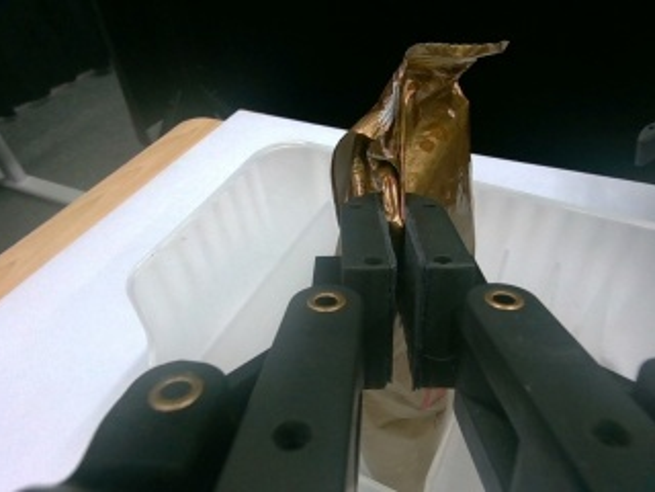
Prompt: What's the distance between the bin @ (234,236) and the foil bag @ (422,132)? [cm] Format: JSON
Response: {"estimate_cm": 15.0}

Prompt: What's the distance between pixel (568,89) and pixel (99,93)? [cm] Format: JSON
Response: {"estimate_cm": 209.9}

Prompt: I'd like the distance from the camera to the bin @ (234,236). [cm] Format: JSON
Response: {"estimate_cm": 24.6}

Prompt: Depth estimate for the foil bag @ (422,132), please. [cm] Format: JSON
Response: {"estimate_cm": 12.0}

